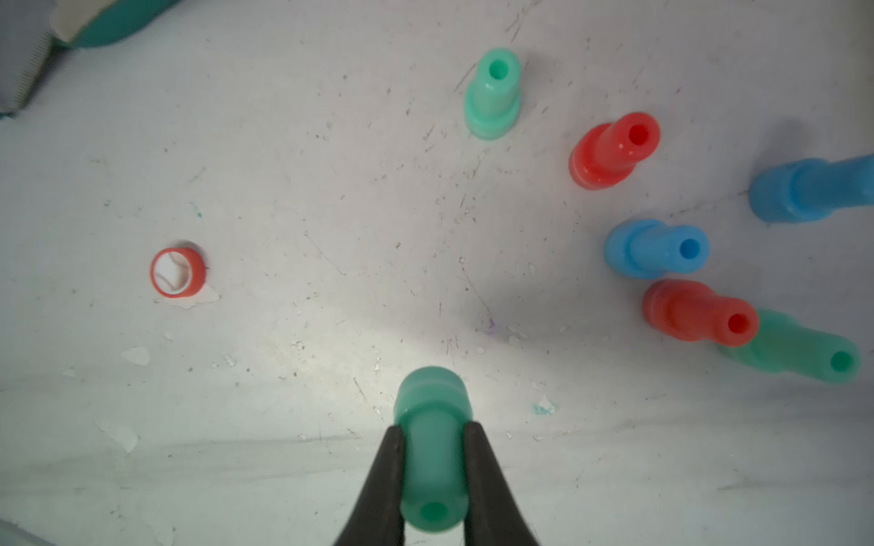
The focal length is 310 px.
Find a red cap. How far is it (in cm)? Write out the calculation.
Pixel: (684, 310)
Edge pixels: (697, 340), (704, 285)
Size in pixels = √((704 - 697)² + (340 - 285)²) = 55 px
Actual size ≈ 2.3 cm
Distance from the camera = focal length · actual size / size in pixels = 310 · 2.3 / 55 = 13.0 cm
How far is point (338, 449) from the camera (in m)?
0.170
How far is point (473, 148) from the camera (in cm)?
15.9
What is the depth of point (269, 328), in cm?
17.1
